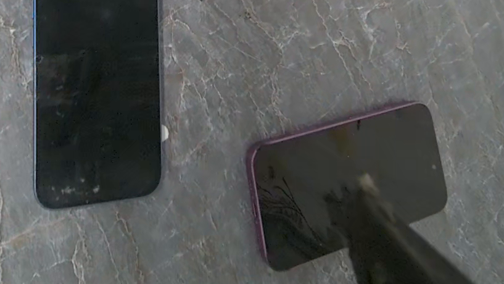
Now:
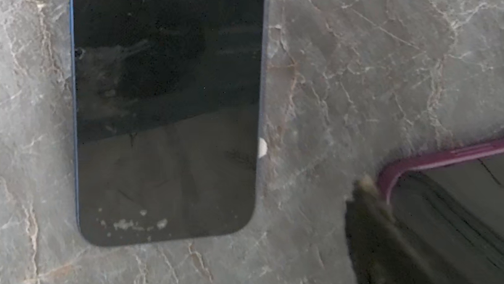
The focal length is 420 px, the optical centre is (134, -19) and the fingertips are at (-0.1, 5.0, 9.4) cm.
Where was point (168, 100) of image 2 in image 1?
[99, 92]
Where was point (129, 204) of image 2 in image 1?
[73, 174]
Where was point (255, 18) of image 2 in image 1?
[154, 38]
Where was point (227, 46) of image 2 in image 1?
[137, 54]
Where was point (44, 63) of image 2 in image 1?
[12, 71]
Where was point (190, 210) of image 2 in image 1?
[116, 179]
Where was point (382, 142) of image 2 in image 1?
[246, 128]
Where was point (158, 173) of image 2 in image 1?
[93, 149]
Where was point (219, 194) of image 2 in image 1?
[136, 165]
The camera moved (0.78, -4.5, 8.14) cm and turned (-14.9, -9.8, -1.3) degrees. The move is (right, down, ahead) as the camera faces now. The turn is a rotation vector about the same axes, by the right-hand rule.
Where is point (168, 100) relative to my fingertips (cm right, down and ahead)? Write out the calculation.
In image 1: (99, 92)
Lens distortion: small
Without the rotation = (99, 92) rotated by (14.9, 9.8, 1.3) degrees = (170, -20)
Parallax in y = -20 - 100 = -120 px
Pixels from centre = -20 - (-19) = -1 px
Depth = (focal length · move down - pixels from centre · move ahead) / parallax = (420 · (-4.5) - (-1) · 8.14) / (-120) = (-1890 - (-8.14)) / (-120) = -1881.86 / (-120) = 15.7 cm
Right of the camera ≈ 1.3 cm
Down from the camera ≈ 4.1 cm
From the fingertips = (right, down, depth) - fingertips = (1.3, 4.1, 15.7) - (-0.1, 5.0, 9.4) = (1.4, -0.9, 6.3) cm
If I closed now, would that point be between the fingertips? no
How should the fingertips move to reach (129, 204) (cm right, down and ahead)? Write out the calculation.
In image 1: (73, 174)
Lens distortion: small
Without the rotation = (73, 174) rotated by (14.9, 9.8, 1.3) degrees = (145, 51)
Parallax in y = 51 - 204 = -153 px
Pixels from centre = 51 - (-19) = 70 px
Depth = (focal length · move down - pixels from centre · move ahead) / parallax = (420 · (-4.5) - 70 · 8.14) / (-153) = (-1890 - 569.8) / (-153) = -2459.8 / (-153) = 16.1 cm
Right of the camera ≈ -0.2 cm
Down from the camera ≈ 8.0 cm
From the fingertips = (right, down, depth) - fingertips = (-0.2, 8.0, 16.1) - (-0.1, 5.0, 9.4) = (-0.1, 3.0, 6.7) cm
If I closed now, would that point be between the fingertips? no
